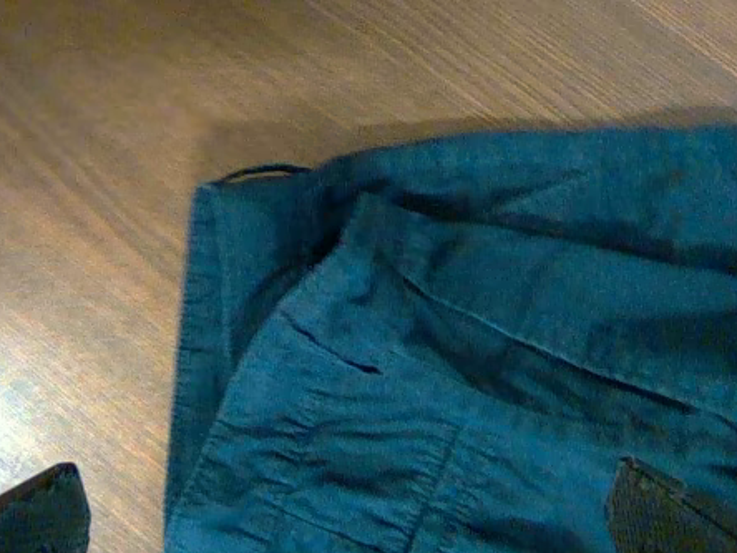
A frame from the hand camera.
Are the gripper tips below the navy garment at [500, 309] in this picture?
yes
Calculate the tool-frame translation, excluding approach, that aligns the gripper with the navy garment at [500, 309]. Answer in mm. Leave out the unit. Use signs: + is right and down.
[76, 52]
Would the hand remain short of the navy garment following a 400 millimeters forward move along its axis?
no
